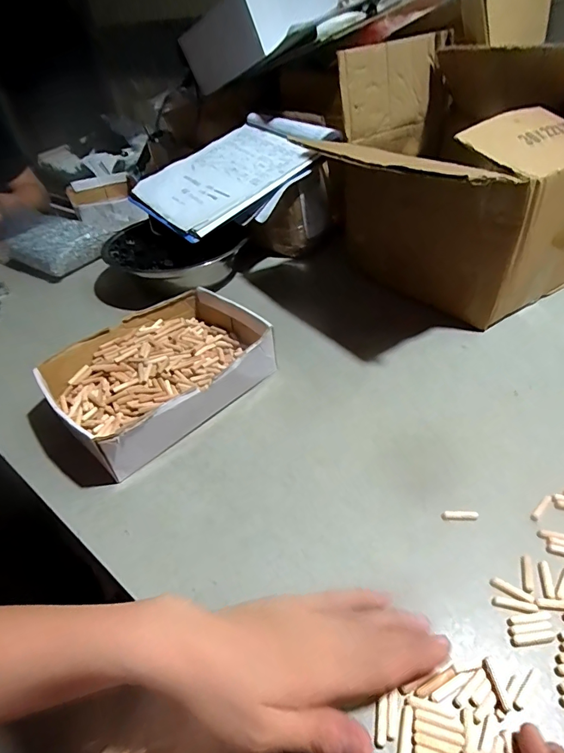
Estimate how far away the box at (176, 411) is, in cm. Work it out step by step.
Endpoints: (73, 436), (249, 310)
True size ≈ 26.6 cm
Size in pixels = √((249 − 73)² + (436 − 310)²) = 216 px
Focal length ≈ 420 px
Depth = focal length × true size ÷ size in pixels = 420 × 26.6 ÷ 216 = 51.7 cm
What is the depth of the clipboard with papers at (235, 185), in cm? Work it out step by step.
Endpoints: (164, 226), (331, 128)
True size ≈ 34.2 cm
Size in pixels = √((331 − 164)² + (226 − 128)²) = 194 px
Depth = focal length × true size ÷ size in pixels = 420 × 34.2 ÷ 194 = 74.0 cm
